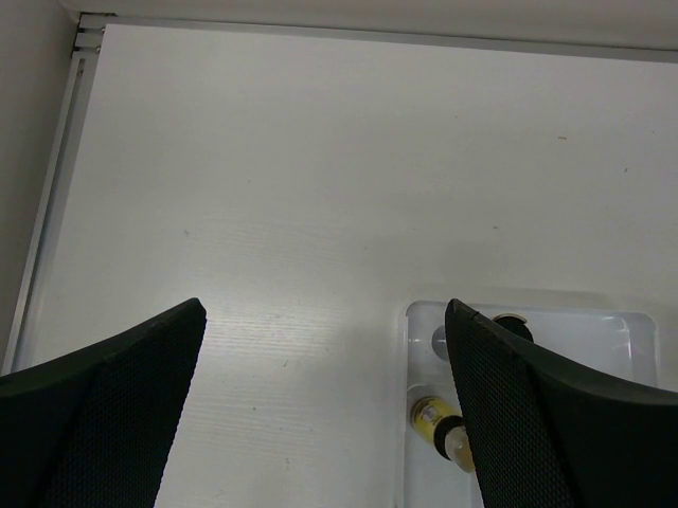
How far forward of the tool tip is the bottle @ (436, 422), along the tool axis? Tell me briefly.
39 millimetres in the pointing direction.
need to line the fingers up with the bottle @ (436, 422), which way, left or right? Answer in a sentence.
I'd say right.
